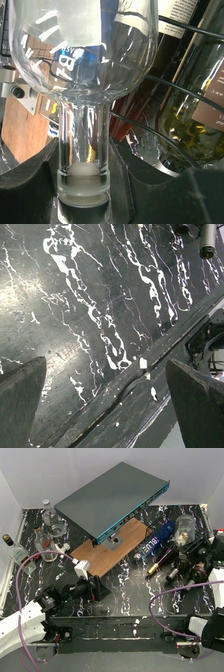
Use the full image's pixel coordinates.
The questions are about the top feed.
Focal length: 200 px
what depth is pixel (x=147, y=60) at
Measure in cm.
Somewhere near 11.1 centimeters.
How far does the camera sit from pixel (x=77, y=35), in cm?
I'd estimate 9.2 centimeters.
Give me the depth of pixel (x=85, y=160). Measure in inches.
Around 4.5 inches.
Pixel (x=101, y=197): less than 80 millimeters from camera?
No.
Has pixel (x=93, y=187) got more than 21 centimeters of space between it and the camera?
No.
